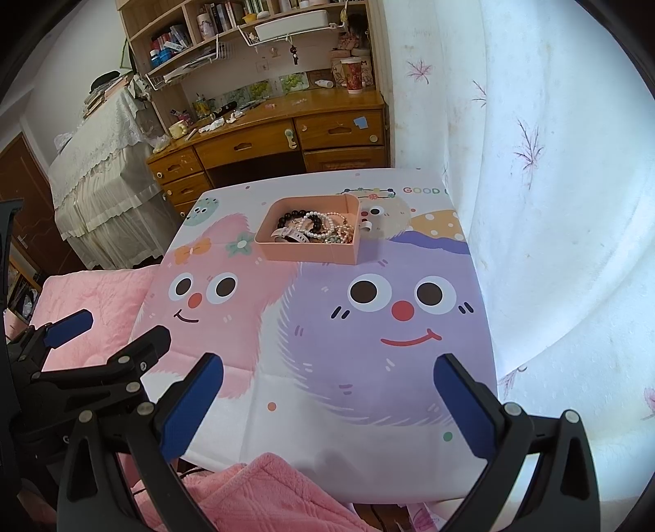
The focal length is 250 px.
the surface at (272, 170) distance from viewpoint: 112.8 cm.
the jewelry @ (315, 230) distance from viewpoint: 45.2 cm.
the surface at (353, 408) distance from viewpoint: 28.6 cm.
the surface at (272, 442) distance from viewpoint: 27.3 cm.
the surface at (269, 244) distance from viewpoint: 41.4 cm.
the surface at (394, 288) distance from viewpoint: 37.5 cm.
